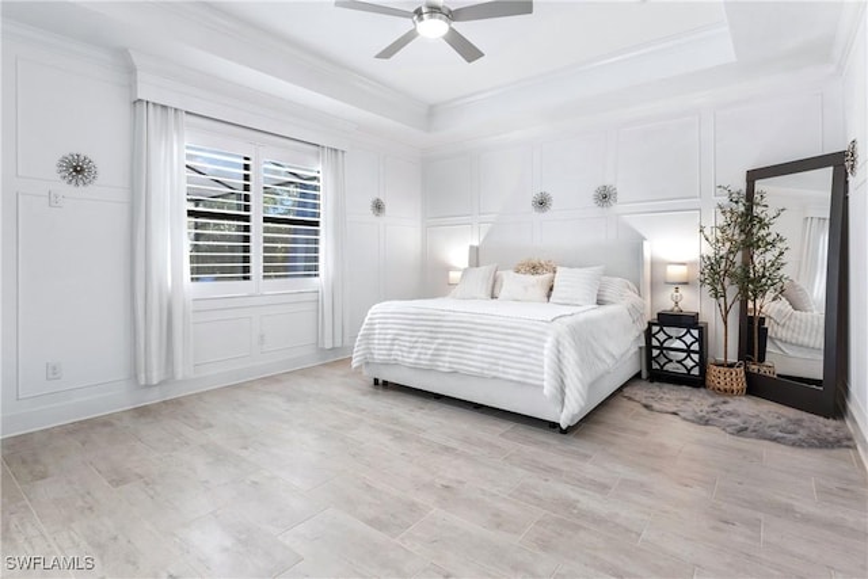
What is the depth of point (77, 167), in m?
3.285
